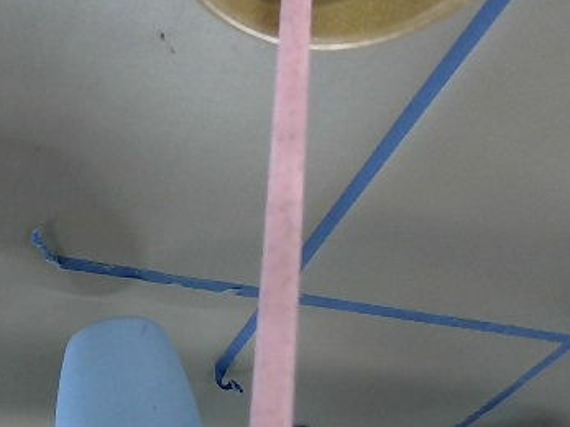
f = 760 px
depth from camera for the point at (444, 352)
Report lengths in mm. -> Roughly 548mm.
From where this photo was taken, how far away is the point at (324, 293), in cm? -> Looks like 46.5cm.
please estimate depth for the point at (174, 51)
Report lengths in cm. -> It's 31.1cm away.
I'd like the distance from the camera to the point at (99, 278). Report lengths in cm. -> Depth: 41.1cm.
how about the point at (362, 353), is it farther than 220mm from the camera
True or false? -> True
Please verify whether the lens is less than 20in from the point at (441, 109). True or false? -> True
